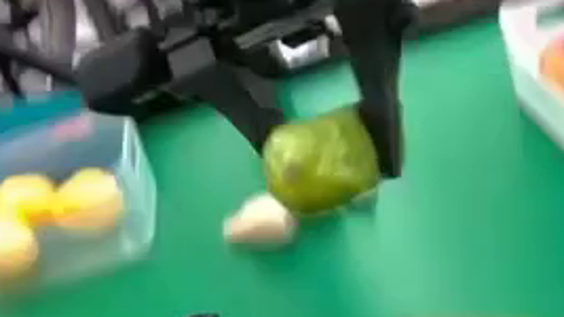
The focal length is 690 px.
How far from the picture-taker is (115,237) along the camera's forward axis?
63.0 centimetres

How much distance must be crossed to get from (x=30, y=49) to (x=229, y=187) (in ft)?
1.06

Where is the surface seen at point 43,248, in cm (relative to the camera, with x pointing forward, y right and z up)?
(62.8, -20.3, -7.9)

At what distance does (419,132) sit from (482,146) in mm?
75

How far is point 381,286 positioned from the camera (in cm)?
49.4

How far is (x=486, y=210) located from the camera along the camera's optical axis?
53.1 cm

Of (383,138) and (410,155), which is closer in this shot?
(383,138)

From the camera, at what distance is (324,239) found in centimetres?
56.5

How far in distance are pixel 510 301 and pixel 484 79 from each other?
0.34m

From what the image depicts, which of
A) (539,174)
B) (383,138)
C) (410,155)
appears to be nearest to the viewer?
(383,138)

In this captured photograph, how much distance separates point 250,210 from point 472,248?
0.627 feet

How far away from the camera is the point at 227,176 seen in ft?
2.31

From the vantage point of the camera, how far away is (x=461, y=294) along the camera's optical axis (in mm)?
458

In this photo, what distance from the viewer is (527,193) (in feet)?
1.75

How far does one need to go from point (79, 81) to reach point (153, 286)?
0.29m

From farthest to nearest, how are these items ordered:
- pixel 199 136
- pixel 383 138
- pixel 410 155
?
pixel 199 136, pixel 410 155, pixel 383 138

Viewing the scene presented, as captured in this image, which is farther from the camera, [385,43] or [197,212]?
[197,212]

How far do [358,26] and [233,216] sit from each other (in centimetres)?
36.1

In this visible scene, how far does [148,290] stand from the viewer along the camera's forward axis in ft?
1.90

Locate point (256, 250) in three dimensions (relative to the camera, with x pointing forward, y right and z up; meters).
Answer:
(0.581, -0.019, -0.077)

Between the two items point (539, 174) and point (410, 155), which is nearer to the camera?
point (539, 174)

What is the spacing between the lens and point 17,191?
0.67m

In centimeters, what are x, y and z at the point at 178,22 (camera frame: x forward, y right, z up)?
(32.5, -4.4, 6.0)
